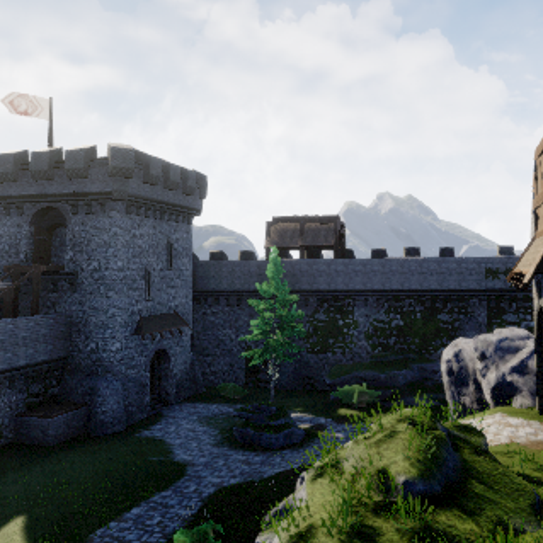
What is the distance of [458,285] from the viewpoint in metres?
41.2

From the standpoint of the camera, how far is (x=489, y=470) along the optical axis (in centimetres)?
1120

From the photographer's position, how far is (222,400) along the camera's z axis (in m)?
40.6

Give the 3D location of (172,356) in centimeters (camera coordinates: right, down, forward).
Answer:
(-684, 602, 4172)

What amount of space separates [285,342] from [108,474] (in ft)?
52.2

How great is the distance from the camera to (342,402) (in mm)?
37288

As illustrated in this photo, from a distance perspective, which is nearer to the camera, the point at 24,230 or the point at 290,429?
the point at 290,429

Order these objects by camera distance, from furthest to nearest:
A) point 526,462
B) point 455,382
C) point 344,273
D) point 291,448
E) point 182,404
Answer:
point 344,273 → point 182,404 → point 291,448 → point 455,382 → point 526,462

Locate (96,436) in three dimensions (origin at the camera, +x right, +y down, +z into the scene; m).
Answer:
(-9.63, 9.21, 33.64)

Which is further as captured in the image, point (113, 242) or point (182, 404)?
point (182, 404)

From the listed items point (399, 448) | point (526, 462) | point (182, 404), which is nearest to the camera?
point (399, 448)

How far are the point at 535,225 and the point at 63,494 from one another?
69.5 feet

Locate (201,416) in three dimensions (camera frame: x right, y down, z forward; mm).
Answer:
(-4162, 9109, 36785)

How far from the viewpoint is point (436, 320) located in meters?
42.2

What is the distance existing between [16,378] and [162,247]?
483 inches

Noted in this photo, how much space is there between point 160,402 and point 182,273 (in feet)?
30.7

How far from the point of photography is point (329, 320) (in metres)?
45.2

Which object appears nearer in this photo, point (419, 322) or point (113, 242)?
point (113, 242)

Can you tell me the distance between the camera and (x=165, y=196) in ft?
129

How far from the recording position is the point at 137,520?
21.6 metres

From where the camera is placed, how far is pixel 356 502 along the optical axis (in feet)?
34.3

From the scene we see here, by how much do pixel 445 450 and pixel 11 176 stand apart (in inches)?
1332

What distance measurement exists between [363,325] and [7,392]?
971 inches
